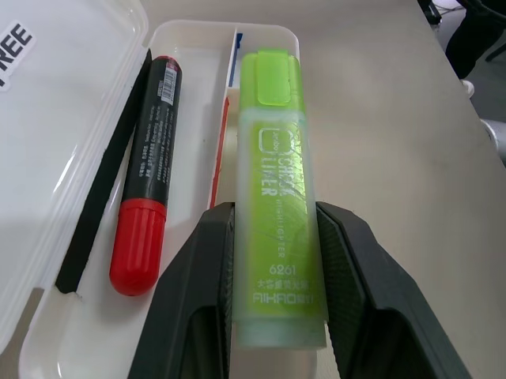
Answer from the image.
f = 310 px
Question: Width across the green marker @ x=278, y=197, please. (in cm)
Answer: approx. 2.3cm

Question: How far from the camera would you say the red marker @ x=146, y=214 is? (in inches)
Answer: approx. 4.6in

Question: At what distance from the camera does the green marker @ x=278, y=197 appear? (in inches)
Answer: approx. 3.6in

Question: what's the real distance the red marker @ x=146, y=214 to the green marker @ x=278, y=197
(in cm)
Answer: approx. 5.5cm

